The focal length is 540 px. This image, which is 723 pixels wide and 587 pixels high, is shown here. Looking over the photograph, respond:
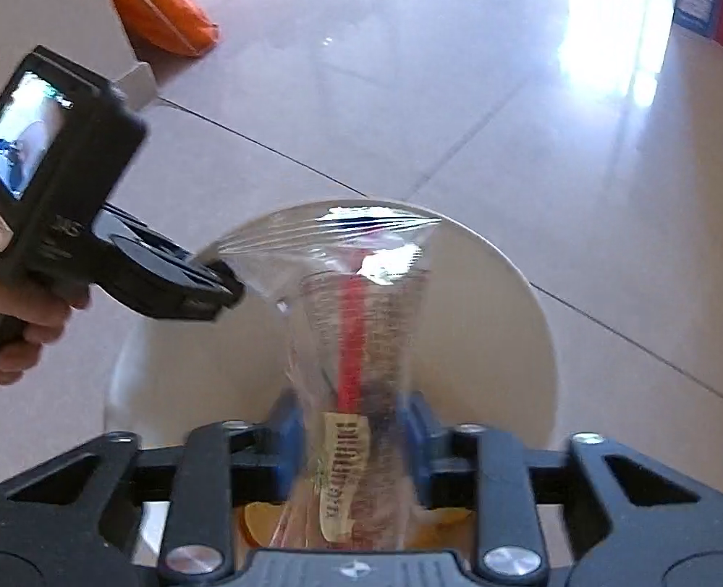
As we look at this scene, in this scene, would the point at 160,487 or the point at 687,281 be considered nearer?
the point at 160,487

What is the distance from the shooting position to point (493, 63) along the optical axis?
2.811 feet

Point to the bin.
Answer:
(511, 312)

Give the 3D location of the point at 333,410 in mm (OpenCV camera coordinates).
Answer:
(-7, 28, 127)

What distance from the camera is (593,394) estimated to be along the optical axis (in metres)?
0.517

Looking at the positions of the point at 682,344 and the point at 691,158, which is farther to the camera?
the point at 691,158

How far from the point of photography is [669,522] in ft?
0.199

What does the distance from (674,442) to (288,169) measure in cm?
60.5

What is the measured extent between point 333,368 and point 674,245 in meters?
0.636

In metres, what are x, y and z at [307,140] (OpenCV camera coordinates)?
(-0.081, -0.226, 0.777)

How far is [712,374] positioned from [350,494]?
1.812 feet

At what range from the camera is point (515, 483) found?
8.0 cm

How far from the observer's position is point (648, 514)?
0.207 feet

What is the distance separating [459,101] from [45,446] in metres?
0.759

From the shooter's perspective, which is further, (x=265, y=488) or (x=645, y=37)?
(x=645, y=37)

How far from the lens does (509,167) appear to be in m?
0.706

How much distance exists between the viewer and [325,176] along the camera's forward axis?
28.67 inches

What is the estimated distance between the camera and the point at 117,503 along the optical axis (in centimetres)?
7.2

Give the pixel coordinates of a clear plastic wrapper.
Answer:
(352,334)
